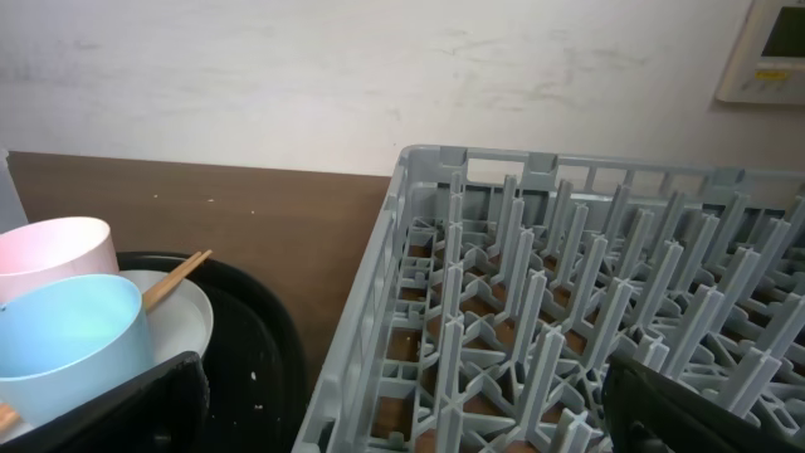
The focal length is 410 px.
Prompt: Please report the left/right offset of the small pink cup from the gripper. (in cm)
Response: Probably 25.4 centimetres left.

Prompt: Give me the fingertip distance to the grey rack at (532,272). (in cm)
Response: That's about 18.9 centimetres.

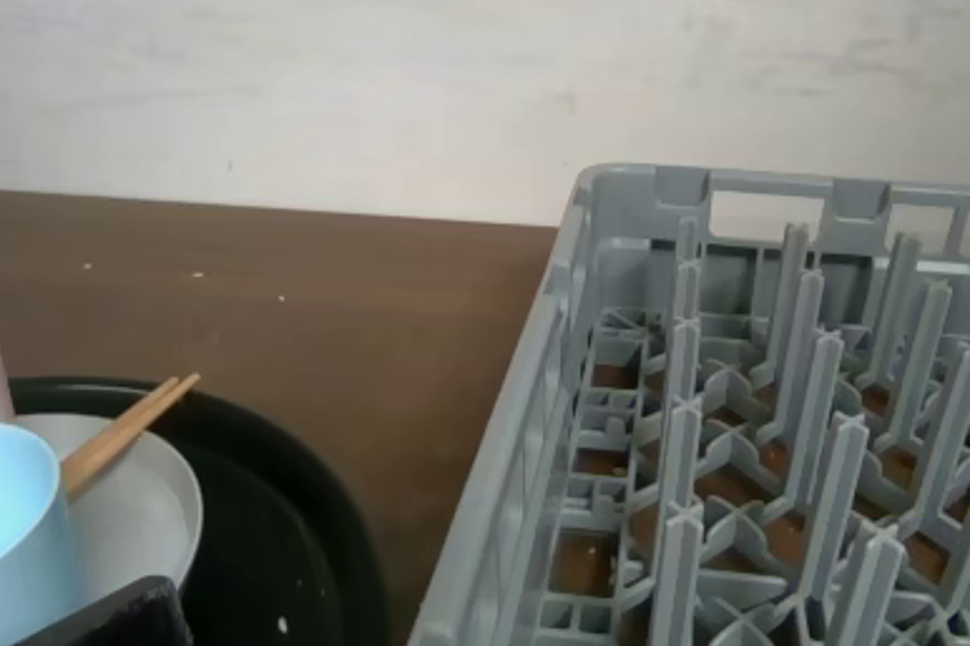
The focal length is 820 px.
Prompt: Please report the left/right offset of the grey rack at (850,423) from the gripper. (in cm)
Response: Probably 8.7 centimetres right.

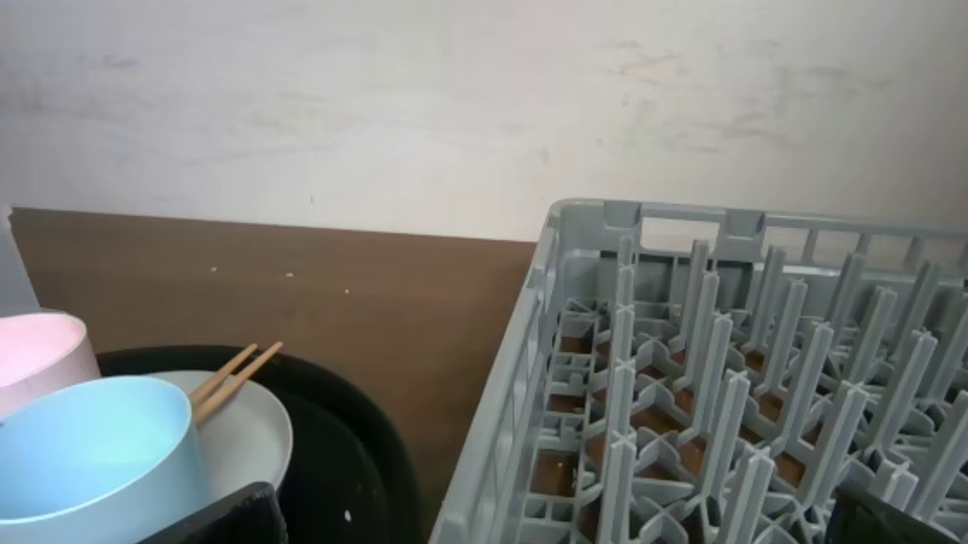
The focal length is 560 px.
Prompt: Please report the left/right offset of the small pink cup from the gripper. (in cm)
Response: Probably 26.9 centimetres left.

